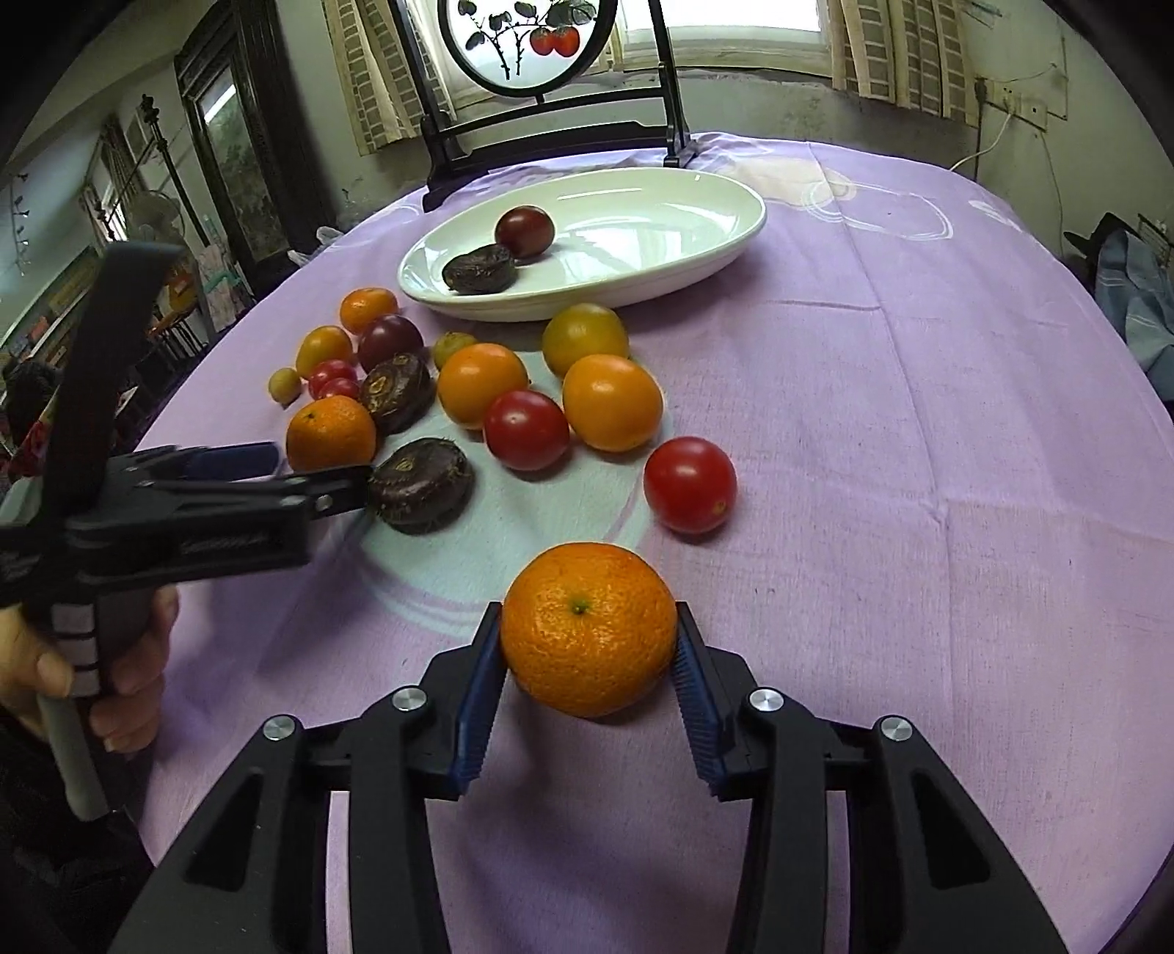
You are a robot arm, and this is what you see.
Prompt: Which has more distance from the camera: the dark wooden stand at (551, 140) or the red tomato at (690, 485)? Reply in plain English.
Response: The dark wooden stand.

Prompt: Could you tell me the width of the smaller orange at (588, 637)? No need to be exact. Reply in plain English.
Response: roughly 4 cm

Prompt: I'm curious how wide the red tomato at (690, 485) is. No need to be exact. Reply in plain English.
Response: About 3 cm.

